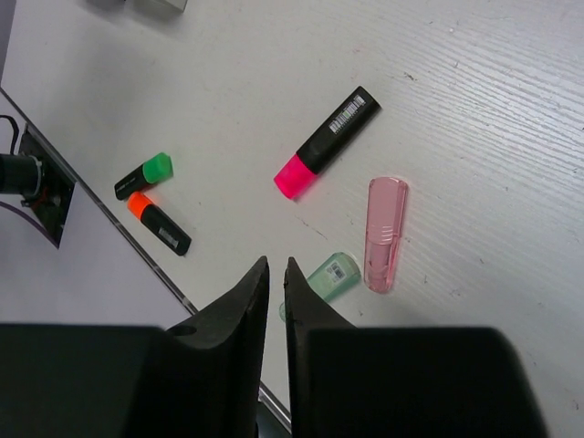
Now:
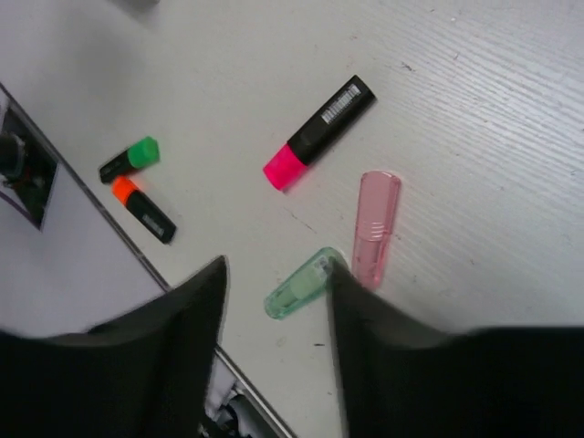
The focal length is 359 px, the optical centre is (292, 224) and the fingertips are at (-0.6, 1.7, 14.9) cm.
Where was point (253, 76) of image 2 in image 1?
[261, 91]
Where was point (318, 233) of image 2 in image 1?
[330, 239]
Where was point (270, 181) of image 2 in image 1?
[281, 190]
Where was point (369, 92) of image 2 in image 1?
[373, 102]
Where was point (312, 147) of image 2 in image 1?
[321, 156]
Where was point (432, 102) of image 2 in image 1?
[434, 109]
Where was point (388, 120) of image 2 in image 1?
[393, 128]
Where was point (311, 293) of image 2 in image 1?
[325, 297]
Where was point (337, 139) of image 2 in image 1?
[345, 148]
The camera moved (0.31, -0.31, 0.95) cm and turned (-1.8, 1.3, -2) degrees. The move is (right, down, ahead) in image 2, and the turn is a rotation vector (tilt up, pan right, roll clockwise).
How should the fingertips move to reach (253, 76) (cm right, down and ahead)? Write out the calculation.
In image 1: (261, 91)
Lens distortion: small
With the camera's turn undone = (261, 91) rotated by (1.8, -1.3, 2) degrees = (257, 77)
Parallax in x = 257 − 253 = 4 px, too small to triangulate
Depth ≈ 32.1 cm
Right of the camera ≈ -3.5 cm
Down from the camera ≈ -13.4 cm
Offset = (right, down, depth) − fingertips = (-3.5, -13.4, 32.1) − (-0.6, 1.7, 14.9) = (-2.9, -15.1, 17.2) cm
Between the fingers? no
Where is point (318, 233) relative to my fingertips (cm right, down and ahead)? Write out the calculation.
In image 1: (330, 239)
Lens distortion: small
With the camera's turn undone = (330, 239) rotated by (1.8, -1.3, 2) degrees = (321, 229)
Parallax in y = 229 − 233 = -4 px, too small to triangulate
Depth ≈ 29.0 cm
Right of the camera = (x − centre x) × depth ÷ focal length = (318 − 292) × 29.0 ÷ 359 = 2.1 cm
Down from the camera = (y − centre y) × depth ÷ focal length = (233 − 224) × 29.0 ÷ 359 = 0.7 cm
Offset = (right, down, depth) − fingertips = (2.1, 0.7, 29.0) − (-0.6, 1.7, 14.9) = (2.7, -1.0, 14.1) cm
Between the fingers? no
